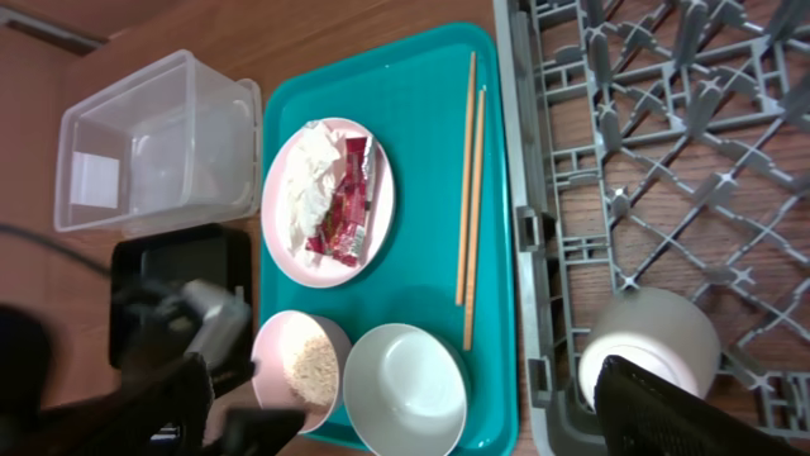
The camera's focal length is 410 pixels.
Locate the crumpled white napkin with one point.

(304, 177)

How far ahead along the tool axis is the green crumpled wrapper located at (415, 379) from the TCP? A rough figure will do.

I can't see the green crumpled wrapper here.

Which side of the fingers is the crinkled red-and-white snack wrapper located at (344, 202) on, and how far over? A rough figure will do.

left by 0.06 m

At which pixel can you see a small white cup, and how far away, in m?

(648, 345), 0.20 m

